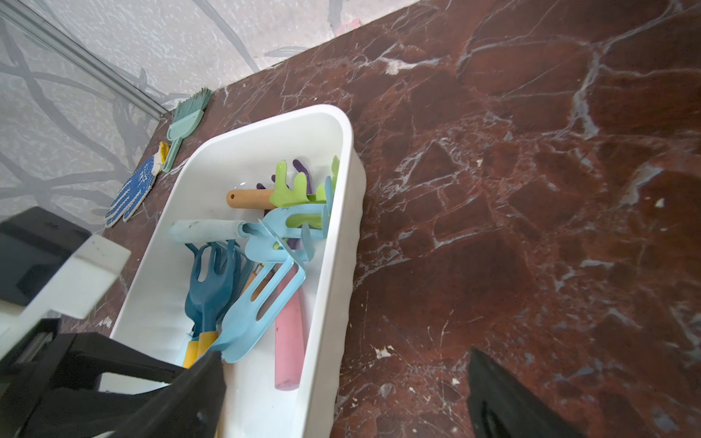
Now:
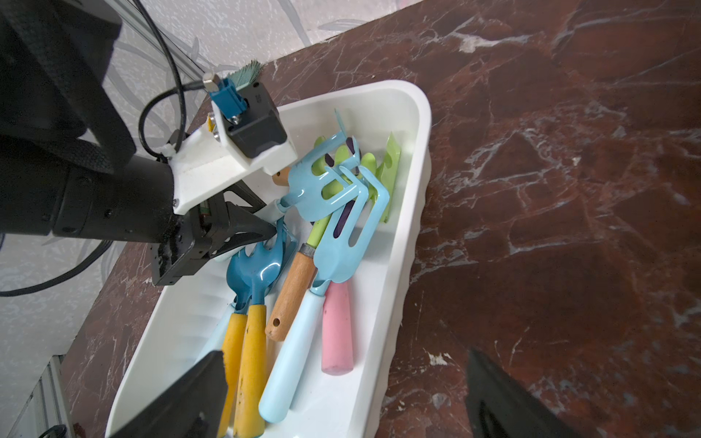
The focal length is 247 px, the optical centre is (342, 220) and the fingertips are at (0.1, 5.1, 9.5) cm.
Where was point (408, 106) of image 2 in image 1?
[336, 126]
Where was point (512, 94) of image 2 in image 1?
[429, 109]
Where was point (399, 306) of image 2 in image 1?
[344, 309]
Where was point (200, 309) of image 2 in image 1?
[159, 342]
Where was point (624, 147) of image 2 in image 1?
[512, 148]
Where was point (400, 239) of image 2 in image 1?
[329, 250]
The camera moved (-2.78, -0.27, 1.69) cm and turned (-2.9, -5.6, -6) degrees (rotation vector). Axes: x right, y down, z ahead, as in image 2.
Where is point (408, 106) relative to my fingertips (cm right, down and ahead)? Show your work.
Match in image 1: (336, 126)
Lens distortion: small
Corrected for the turn = (336, 126) rotated by (2.9, 5.6, 6) degrees = (371, 112)
Shift in x = 371 − 408 = -37 px
Pixels from centre = 371 − 342 = 29 px
Depth = (focal length × move right − pixels from centre × move ahead) / shift = (247 × (-2.78) − 29 × 1.69) / (-37) = (-686.66 − 49.01) / (-37) = -735.67 / (-37) = 19.9 cm
Right of the camera ≈ 5.4 cm
Down from the camera ≈ -8.6 cm
Offset = (right, down, depth) − fingertips = (5.4, -8.6, 19.9) − (0.1, 5.1, 9.5) = (5.3, -13.7, 10.4) cm
If I closed now, would that point be between the fingertips? no
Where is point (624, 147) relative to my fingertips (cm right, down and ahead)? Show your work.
Match in image 1: (512, 148)
Lens distortion: small
Corrected for the turn = (512, 148) rotated by (2.9, 5.6, 6) degrees = (561, 149)
Shift in x = 561 − 624 = -63 px
Pixels from centre = 561 − 342 = 219 px
Depth = (focal length × move right − pixels from centre × move ahead) / shift = (247 × (-2.78) − 219 × 1.69) / (-63) = (-686.66 − 370.11) / (-63) = -1056.77 / (-63) = 16.8 cm
Right of the camera ≈ 19.3 cm
Down from the camera ≈ -4.7 cm
Offset = (right, down, depth) − fingertips = (19.3, -4.7, 16.8) − (0.1, 5.1, 9.5) = (19.2, -9.8, 7.3) cm
If I closed now, would that point be between the fingertips? no
